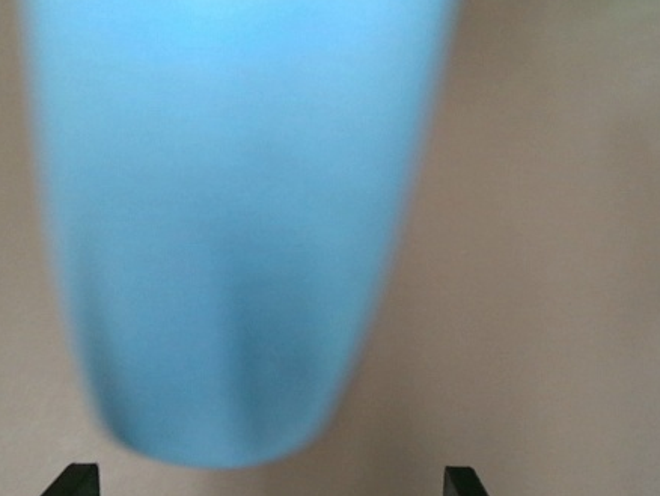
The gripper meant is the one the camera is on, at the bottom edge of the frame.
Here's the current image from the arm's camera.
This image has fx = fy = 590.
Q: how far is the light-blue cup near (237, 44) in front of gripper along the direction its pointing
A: 16.5cm
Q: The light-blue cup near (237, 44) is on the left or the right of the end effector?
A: left
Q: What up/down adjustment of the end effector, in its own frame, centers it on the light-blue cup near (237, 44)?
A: 16.2cm up
